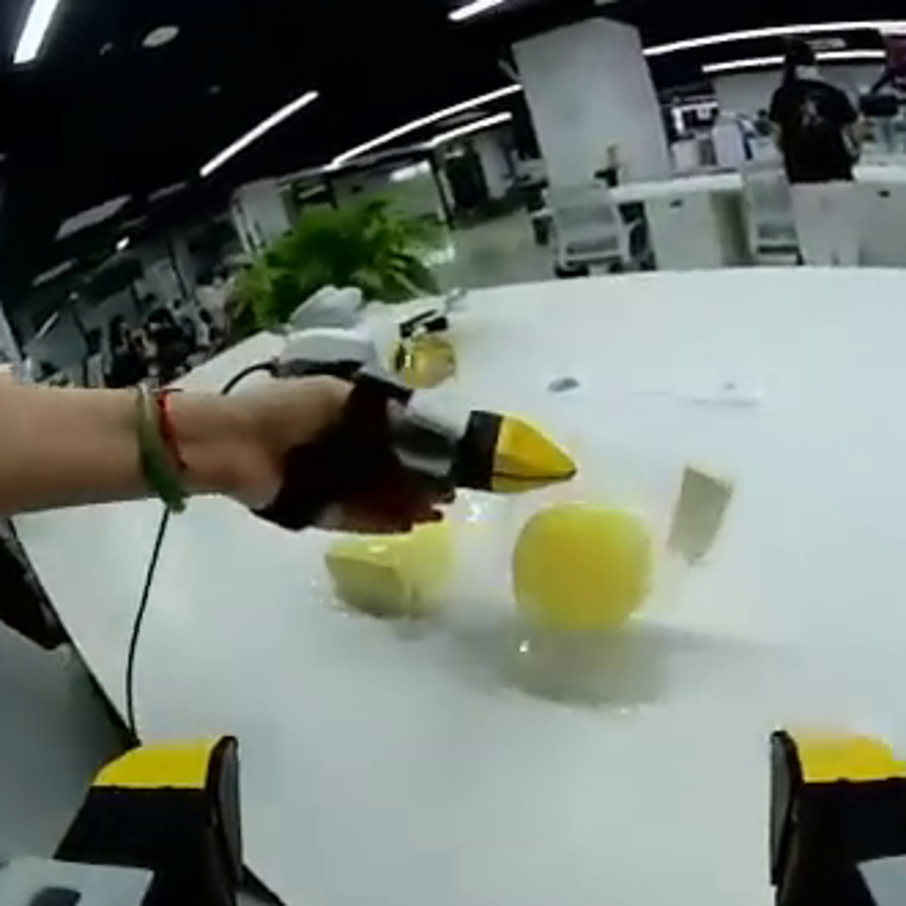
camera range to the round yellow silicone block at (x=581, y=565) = 316 millimeters.
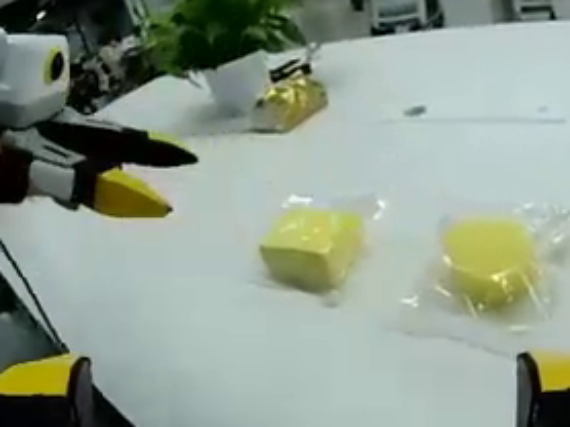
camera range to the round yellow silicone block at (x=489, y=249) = 315 millimeters.
